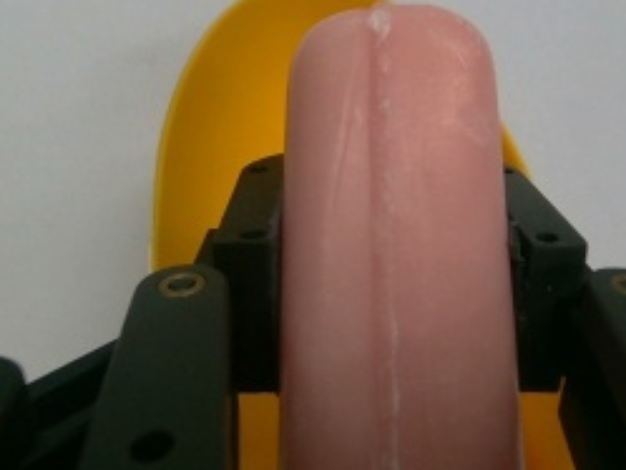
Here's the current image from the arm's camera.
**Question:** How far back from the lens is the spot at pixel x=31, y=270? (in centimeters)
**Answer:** Close to 15.1 cm.

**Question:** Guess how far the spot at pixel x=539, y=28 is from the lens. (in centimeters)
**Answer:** The spot at pixel x=539, y=28 sits about 18.0 cm away.

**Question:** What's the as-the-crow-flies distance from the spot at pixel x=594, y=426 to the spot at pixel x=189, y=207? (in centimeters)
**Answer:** About 7.8 cm apart.

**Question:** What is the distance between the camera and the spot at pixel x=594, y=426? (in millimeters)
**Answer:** It's 70 mm away.

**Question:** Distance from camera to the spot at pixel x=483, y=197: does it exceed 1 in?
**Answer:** yes

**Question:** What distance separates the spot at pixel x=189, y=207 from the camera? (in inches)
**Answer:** Maybe 4.3 in.

